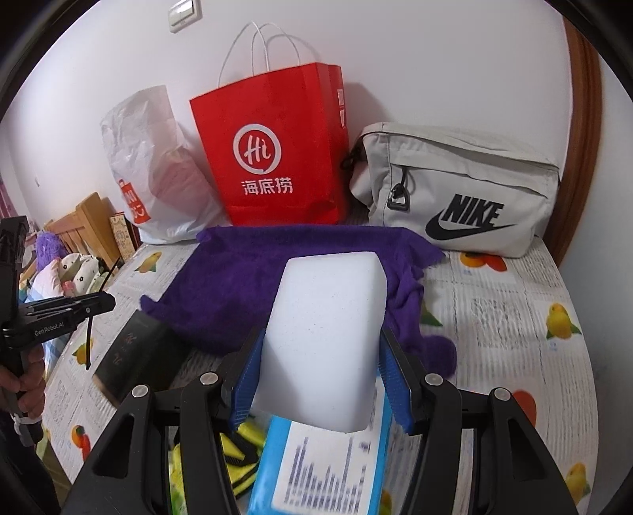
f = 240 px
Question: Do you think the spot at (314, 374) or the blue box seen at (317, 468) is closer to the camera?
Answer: Depth-wise, of the spot at (314, 374) and the blue box seen at (317, 468), the nearer is the spot at (314, 374).

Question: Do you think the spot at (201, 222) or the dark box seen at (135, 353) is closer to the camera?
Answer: Depth-wise, of the spot at (201, 222) and the dark box seen at (135, 353), the nearer is the dark box seen at (135, 353).

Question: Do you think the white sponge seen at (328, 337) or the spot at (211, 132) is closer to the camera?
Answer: Depth-wise, of the white sponge seen at (328, 337) and the spot at (211, 132), the nearer is the white sponge seen at (328, 337).

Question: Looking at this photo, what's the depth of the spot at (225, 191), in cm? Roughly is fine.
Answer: Relative to the camera, the spot at (225, 191) sits at a depth of 41 cm.

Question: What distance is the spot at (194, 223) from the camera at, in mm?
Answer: Measured from the camera, the spot at (194, 223) is 426 mm away.

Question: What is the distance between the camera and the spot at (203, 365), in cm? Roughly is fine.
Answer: From the lens, the spot at (203, 365) is about 25 cm away.

